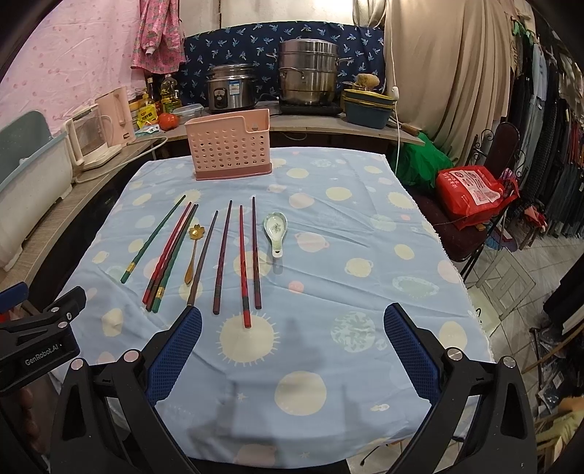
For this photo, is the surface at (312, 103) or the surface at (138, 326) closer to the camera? surface at (138, 326)
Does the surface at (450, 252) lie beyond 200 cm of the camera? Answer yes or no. No
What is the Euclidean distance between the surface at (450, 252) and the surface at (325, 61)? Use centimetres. 97.5
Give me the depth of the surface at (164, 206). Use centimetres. 41.8
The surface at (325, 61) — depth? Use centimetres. 70.9
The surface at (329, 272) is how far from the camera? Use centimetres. 29.8
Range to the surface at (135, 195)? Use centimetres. 46.0
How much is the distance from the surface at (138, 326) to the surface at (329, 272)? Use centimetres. 26.4
